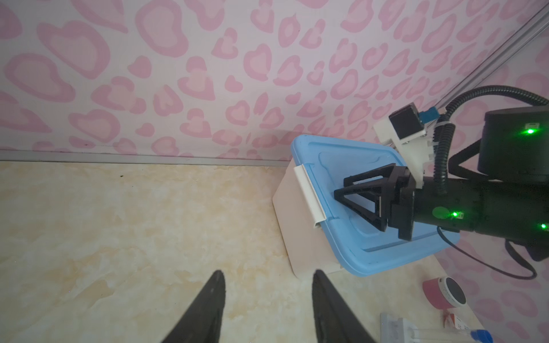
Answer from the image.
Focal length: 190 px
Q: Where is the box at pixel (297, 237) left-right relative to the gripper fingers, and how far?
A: 6.2 centimeters to the right
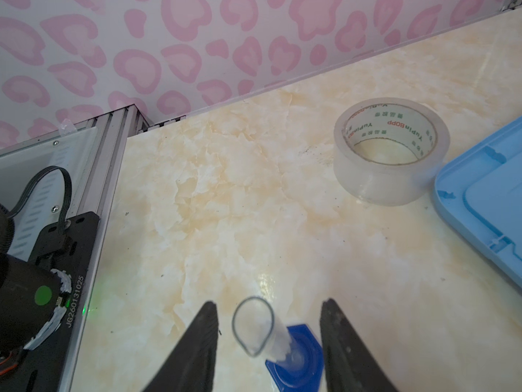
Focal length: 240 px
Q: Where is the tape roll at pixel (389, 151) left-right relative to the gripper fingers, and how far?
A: 14.0 centimeters to the right
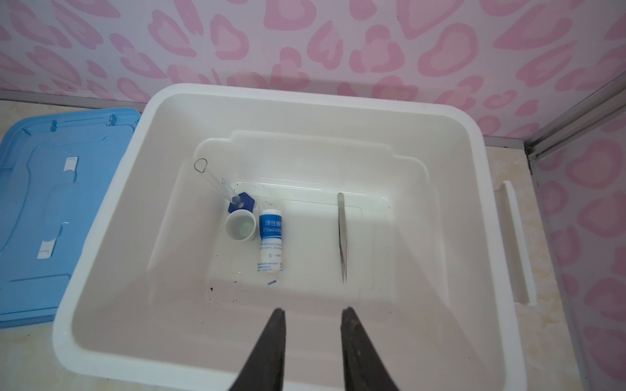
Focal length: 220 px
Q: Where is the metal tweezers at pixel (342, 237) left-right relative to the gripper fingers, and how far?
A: 5.2 centimeters to the right
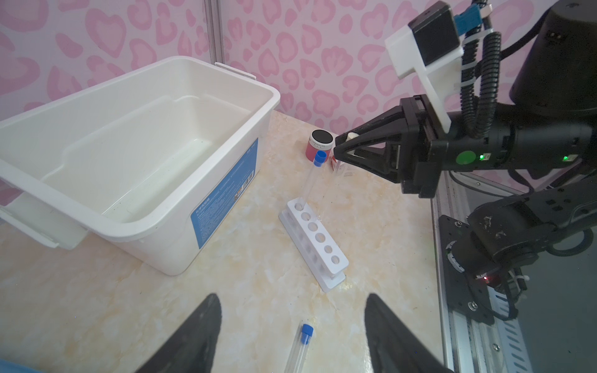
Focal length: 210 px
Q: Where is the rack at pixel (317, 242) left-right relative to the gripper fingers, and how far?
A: 4.8 centimeters to the right
